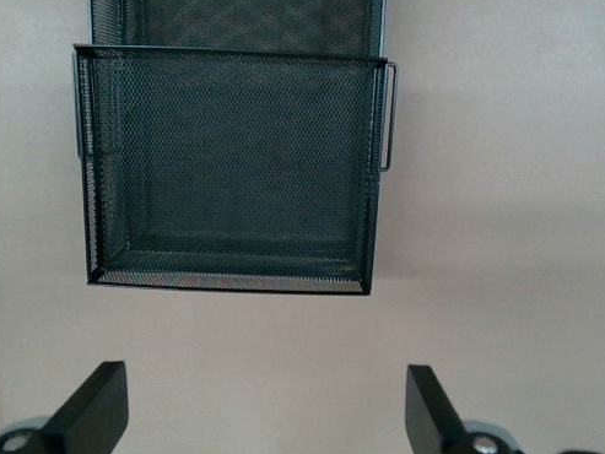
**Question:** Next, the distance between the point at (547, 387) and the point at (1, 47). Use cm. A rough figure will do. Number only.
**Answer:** 76

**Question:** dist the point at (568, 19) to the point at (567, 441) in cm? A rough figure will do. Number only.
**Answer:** 52

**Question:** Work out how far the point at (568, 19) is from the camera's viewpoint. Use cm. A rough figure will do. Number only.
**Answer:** 50

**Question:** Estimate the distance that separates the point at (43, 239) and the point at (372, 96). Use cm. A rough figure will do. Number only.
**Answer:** 41

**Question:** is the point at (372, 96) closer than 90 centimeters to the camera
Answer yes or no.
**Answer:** yes

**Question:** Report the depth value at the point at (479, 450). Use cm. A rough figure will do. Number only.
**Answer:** 11

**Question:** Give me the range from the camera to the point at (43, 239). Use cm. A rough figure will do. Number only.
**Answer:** 56

